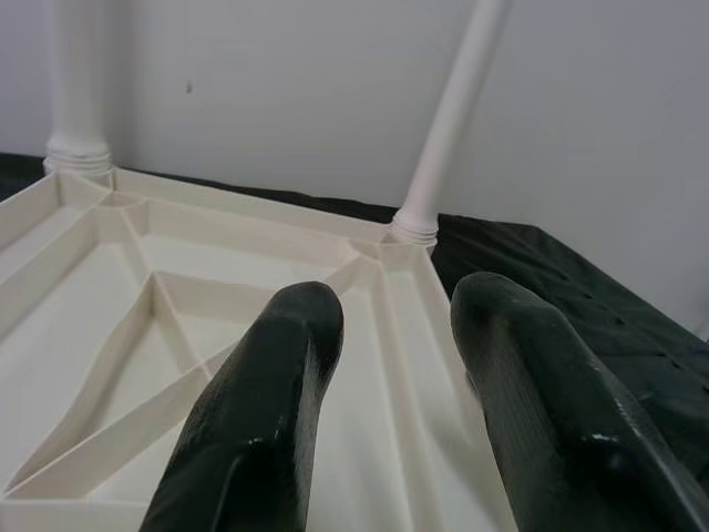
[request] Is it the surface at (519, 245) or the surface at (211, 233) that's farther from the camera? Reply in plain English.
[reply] Comparing how far the surface at (519, 245) and the surface at (211, 233) are from the camera, the farther is the surface at (519, 245).
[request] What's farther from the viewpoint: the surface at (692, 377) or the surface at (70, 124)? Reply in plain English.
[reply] Between the surface at (692, 377) and the surface at (70, 124), the more distant from the lens is the surface at (692, 377).
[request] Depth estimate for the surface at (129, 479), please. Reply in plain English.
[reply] Seen from the camera, the surface at (129, 479) lies at a depth of 20.3 centimeters.
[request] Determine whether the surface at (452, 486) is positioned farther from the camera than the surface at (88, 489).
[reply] Yes
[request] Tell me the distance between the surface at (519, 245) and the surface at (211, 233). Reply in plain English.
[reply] The 3D distance between the surface at (519, 245) and the surface at (211, 233) comes to 45.5 centimeters.
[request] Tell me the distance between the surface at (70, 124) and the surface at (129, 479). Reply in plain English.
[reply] The estimated distance from the surface at (129, 479) to the surface at (70, 124) is 32.8 centimeters.
